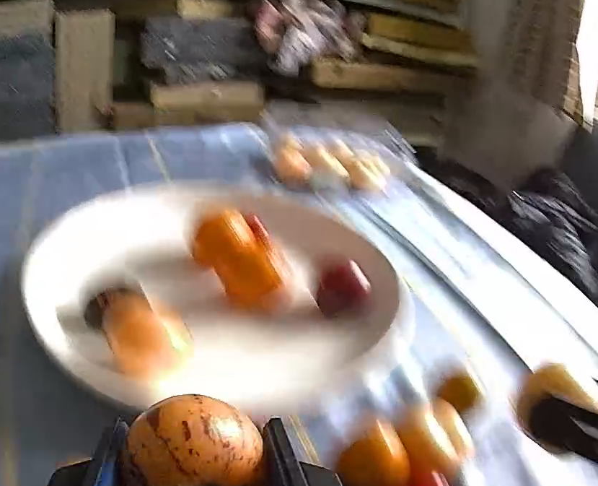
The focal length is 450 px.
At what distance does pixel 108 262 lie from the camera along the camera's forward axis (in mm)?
311

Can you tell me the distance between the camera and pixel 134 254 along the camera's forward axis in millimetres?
329

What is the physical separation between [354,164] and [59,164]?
364mm

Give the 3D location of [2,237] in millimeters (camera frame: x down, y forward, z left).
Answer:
(-13, 338, 265)

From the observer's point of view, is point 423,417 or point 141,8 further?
point 141,8

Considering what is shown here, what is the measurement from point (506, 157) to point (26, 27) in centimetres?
168.4

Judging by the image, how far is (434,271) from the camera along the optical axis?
0.40m

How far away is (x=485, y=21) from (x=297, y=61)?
33.46 inches

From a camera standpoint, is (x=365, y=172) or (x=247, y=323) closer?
(x=247, y=323)

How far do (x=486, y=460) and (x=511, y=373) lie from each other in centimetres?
9.0

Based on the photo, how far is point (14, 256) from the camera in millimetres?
316

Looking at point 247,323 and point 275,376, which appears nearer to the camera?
point 275,376

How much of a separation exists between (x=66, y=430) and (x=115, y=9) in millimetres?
1369

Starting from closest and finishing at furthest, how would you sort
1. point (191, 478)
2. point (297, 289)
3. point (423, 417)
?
point (191, 478)
point (423, 417)
point (297, 289)

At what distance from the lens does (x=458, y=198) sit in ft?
1.87

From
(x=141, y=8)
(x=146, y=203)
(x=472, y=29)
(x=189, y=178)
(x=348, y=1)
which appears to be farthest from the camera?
(x=472, y=29)

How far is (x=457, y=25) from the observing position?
157.9 cm

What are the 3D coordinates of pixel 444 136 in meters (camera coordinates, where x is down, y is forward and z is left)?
(-0.464, 1.799, -0.633)

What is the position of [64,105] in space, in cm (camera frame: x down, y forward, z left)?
(-45.0, 117.8, 68.2)

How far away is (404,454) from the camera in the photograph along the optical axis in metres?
0.19

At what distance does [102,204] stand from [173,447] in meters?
0.29

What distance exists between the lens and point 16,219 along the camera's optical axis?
0.37 meters

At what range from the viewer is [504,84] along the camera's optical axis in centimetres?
151.0
